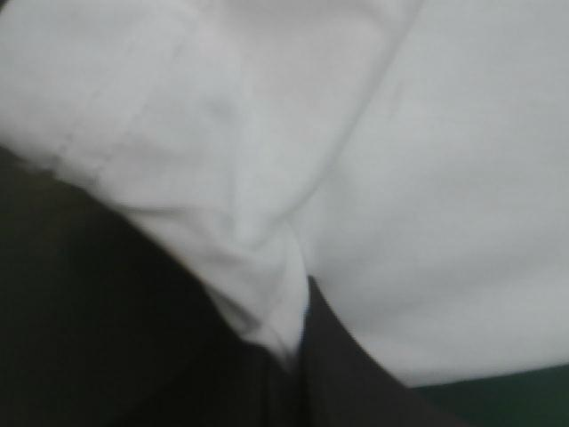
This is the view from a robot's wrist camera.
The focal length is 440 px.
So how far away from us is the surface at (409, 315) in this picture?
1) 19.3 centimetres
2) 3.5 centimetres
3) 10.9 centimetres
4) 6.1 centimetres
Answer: 3)
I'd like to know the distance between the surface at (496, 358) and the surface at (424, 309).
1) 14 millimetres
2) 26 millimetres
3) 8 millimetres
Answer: 2)
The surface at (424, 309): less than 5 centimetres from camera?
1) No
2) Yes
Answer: 1)
